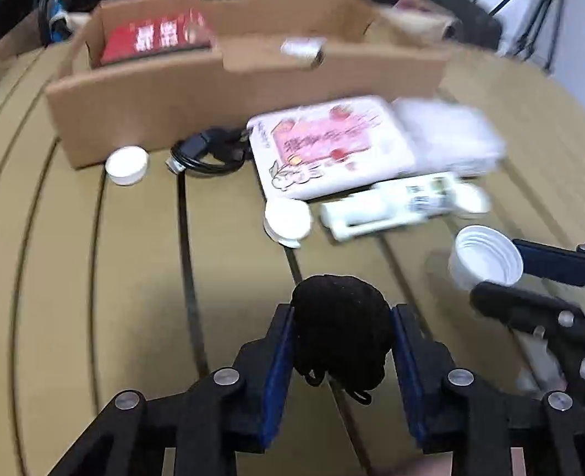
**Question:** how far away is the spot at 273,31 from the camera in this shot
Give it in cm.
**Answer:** Its depth is about 36.5 centimeters.

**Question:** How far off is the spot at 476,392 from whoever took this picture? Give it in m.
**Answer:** 0.064 meters.

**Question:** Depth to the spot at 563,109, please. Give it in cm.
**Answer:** The spot at 563,109 sits about 42.8 centimeters away.

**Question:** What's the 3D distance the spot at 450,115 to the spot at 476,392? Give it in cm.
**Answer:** Best guess: 23.8 centimeters.

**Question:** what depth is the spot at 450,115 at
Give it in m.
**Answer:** It's 0.240 meters away.

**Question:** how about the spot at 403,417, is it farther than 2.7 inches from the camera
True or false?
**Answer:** true

